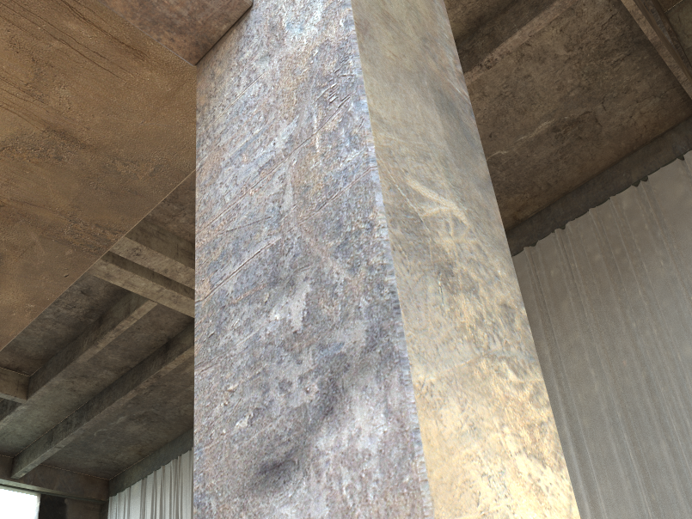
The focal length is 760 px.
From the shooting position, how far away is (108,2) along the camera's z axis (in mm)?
2663

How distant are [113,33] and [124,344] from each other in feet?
40.2

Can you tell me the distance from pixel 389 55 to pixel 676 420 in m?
8.72

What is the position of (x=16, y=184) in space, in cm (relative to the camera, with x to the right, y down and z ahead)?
(-165, -37, 396)

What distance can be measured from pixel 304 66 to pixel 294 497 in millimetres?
1281

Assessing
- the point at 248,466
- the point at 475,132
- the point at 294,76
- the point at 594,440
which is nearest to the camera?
the point at 248,466

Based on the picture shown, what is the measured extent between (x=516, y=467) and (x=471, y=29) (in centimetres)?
920

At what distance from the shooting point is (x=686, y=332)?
32.7 feet

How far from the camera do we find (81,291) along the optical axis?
44.2 feet

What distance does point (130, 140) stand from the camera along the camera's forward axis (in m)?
3.81

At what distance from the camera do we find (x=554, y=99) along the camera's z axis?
11.1 m

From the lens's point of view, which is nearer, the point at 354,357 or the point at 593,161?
the point at 354,357

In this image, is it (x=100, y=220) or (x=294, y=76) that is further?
(x=100, y=220)

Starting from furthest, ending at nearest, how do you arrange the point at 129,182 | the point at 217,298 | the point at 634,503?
the point at 634,503, the point at 129,182, the point at 217,298

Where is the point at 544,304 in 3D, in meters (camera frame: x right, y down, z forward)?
(3.13, 0.71, 11.83)

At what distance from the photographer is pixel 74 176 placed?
3.95 meters

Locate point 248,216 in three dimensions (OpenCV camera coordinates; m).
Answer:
(-0.27, -0.12, 2.19)

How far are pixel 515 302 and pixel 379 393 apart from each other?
2.33ft

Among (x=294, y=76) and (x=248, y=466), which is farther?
(x=294, y=76)

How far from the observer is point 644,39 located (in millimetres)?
10454

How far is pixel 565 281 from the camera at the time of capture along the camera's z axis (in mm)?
11727

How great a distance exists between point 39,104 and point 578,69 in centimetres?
868

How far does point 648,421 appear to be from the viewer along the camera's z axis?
9.78 m
